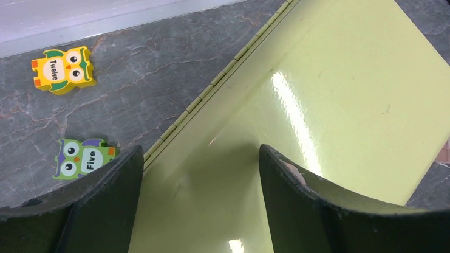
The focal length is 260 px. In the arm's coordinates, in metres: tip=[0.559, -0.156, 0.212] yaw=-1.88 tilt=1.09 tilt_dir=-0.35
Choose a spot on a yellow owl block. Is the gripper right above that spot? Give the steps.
Yellow owl block: at (62, 69)
Going straight down, the gripper lands at: (200, 151)
Error right in the image ≈ -0.162 m
Error up in the image ≈ 0.115 m
Image right, in the arm's axes = (cos(yaw), sin(yaw)) = (cos(-1.88), sin(-1.88)) = (-0.304, -0.953)
Image up, in the arm's axes = (-sin(yaw), cos(yaw)) = (0.953, -0.304)
Move = error right × image right + error up × image up = -0.162 × (-0.304, -0.953) + 0.115 × (0.953, -0.304) = (0.159, 0.119) m
Goal = tip + move = (0.559, -0.156) + (0.159, 0.119) = (0.718, -0.037) m
Distance to move = √(0.159² + 0.119²) = 0.199 m
Lined up (within 0.02 m)? 0.199 ≥ 0.02, so no
